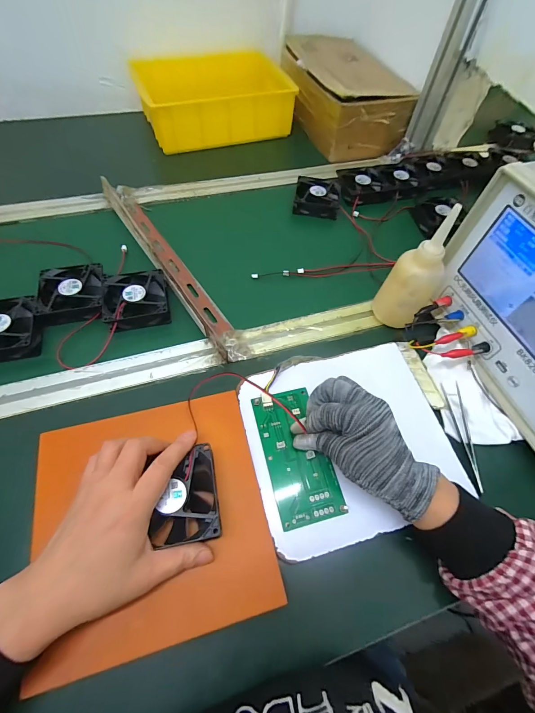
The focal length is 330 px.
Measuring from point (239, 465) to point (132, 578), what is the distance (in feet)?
0.41

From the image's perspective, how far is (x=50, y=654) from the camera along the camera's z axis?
0.787ft

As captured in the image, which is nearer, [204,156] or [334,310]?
[334,310]

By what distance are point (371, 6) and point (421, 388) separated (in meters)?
0.83

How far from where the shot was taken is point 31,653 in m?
0.21

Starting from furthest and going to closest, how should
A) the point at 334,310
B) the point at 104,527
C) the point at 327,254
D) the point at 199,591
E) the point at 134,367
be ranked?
the point at 327,254 > the point at 334,310 > the point at 134,367 > the point at 199,591 > the point at 104,527

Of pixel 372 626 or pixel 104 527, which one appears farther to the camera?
pixel 372 626

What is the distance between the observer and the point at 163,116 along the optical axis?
0.59 metres

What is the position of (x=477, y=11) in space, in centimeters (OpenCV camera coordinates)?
(30.9, -50.8, 48.0)

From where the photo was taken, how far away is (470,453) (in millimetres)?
353

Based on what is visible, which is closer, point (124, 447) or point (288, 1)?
point (124, 447)

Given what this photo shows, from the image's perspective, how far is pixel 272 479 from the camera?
327 millimetres

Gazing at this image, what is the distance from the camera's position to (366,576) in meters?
0.32

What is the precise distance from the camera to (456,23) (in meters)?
0.50

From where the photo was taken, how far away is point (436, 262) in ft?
1.20

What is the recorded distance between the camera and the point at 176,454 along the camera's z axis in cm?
28.6

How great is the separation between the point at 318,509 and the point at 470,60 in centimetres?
71.6

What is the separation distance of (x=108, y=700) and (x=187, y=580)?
10.5 cm

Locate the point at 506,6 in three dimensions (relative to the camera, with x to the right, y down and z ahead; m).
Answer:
(0.329, -0.481, 0.449)

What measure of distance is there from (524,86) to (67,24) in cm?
177.9

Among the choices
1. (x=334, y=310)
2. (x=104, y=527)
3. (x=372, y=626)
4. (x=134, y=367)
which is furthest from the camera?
(x=334, y=310)

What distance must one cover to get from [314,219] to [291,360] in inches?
12.09

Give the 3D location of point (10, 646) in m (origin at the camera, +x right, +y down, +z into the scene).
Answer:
(-0.162, 0.183, 0.206)
